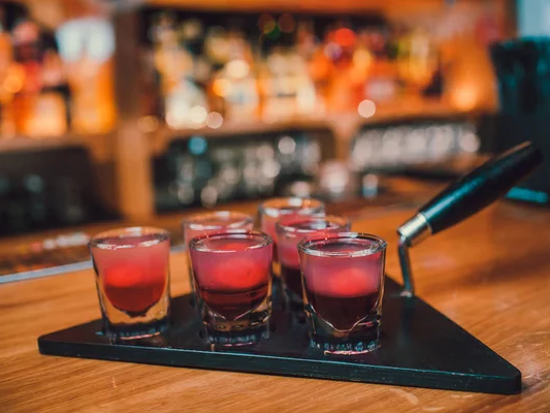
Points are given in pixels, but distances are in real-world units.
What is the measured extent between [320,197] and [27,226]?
1093 mm

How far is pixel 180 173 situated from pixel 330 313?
204 centimetres

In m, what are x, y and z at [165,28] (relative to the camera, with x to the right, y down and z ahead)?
(-0.46, -0.74, 2.65)

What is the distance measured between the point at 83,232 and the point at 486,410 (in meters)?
1.37

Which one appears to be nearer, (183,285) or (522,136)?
(183,285)

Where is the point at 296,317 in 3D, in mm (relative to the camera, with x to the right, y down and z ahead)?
(23, 119, 681)

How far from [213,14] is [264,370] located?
2552 millimetres

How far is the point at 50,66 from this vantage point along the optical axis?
7.96 feet

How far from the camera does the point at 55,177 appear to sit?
8.68ft

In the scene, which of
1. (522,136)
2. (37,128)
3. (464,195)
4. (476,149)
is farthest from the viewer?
(476,149)

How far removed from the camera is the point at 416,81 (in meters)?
3.33

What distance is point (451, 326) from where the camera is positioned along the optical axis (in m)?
0.64

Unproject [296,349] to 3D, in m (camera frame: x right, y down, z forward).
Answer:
(0.02, 0.13, 0.59)

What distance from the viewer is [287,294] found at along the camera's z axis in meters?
0.73

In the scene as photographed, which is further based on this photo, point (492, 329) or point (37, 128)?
point (37, 128)

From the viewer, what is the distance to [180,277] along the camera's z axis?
2.98 ft

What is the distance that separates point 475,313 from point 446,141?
259cm

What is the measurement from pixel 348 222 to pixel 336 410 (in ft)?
0.85

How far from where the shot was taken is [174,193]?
2.58 metres

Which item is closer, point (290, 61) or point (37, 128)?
point (37, 128)

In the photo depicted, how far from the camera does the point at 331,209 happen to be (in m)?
1.45

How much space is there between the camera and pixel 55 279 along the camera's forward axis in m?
0.95

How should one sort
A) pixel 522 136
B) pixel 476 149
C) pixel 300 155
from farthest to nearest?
1. pixel 476 149
2. pixel 300 155
3. pixel 522 136
